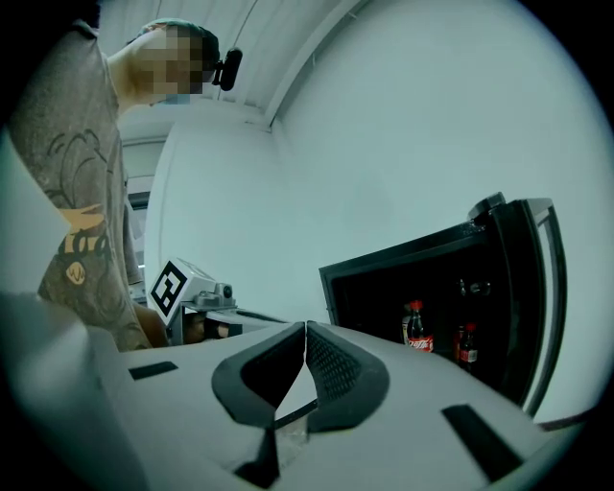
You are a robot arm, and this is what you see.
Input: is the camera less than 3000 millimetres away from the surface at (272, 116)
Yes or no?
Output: Yes
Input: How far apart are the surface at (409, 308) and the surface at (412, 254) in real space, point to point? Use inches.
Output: Roughly 13.8 inches in a straight line.
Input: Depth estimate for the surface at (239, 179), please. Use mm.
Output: It's about 988 millimetres away.
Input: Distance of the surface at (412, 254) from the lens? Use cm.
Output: Looks like 20.4 centimetres.
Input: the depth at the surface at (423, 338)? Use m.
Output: Looks like 0.241 metres.
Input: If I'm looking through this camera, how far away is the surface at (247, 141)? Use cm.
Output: Somewhere near 114.8 centimetres.
